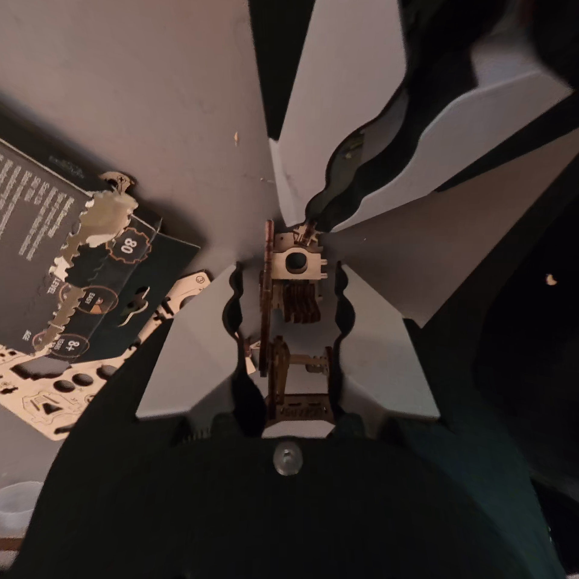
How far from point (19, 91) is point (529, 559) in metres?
0.209

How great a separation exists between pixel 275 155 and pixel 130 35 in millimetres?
85

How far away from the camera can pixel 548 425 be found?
17.7 cm

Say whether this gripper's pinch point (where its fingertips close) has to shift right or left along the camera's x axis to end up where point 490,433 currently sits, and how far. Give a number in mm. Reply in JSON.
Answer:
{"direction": "right", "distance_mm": 47}

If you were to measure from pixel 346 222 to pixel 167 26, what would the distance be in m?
0.110

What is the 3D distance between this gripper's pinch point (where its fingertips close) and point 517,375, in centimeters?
19.5

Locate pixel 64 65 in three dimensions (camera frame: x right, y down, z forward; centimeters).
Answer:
(-9.3, -9.3, 10.1)

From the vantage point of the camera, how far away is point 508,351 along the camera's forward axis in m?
0.191

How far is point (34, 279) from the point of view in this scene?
10.9 cm

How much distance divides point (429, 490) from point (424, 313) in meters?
0.173

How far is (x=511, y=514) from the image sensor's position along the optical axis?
0.045m

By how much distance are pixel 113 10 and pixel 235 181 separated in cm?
7.5

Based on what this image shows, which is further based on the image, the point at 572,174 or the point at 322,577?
the point at 572,174

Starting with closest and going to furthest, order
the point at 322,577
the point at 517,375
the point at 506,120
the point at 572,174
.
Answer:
the point at 322,577
the point at 506,120
the point at 572,174
the point at 517,375

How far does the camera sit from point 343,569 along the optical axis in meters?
0.037

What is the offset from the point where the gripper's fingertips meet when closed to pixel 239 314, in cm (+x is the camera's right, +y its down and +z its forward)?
(-2.2, 2.7, -4.4)

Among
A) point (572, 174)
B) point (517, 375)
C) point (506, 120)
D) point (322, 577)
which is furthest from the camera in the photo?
point (517, 375)

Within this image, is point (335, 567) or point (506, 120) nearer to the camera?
point (335, 567)

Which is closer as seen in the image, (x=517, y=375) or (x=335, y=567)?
(x=335, y=567)

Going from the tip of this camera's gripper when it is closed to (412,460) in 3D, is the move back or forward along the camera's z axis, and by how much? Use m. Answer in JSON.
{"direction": "back", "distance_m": 0.103}

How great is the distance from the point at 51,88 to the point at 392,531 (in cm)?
18.3

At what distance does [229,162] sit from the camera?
12.6 centimetres

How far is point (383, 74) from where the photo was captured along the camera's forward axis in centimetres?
5.8

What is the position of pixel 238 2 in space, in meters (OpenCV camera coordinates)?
(-0.021, -0.119, 0.101)

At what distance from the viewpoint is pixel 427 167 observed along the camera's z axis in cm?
8.2

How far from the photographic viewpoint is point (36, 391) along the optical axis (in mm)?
165

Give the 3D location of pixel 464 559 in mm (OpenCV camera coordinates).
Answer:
(27, 42, 38)
